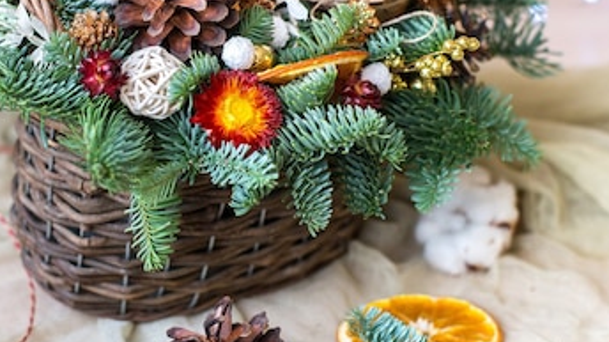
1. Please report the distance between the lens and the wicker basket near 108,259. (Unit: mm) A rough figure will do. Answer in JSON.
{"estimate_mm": 759}
